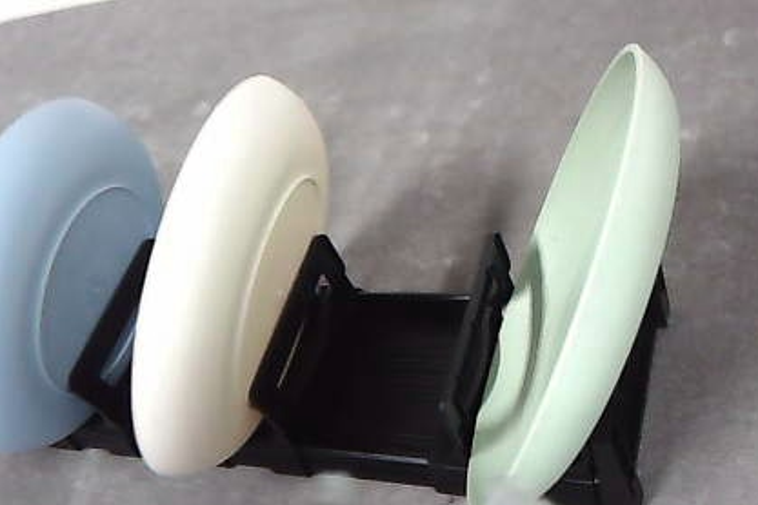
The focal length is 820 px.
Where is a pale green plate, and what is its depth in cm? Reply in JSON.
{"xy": [573, 315], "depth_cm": 25.7}
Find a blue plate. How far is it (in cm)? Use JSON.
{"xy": [60, 202], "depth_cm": 40.5}
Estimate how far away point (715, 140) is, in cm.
48.5
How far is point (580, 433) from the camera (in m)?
0.276
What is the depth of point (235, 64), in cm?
72.5
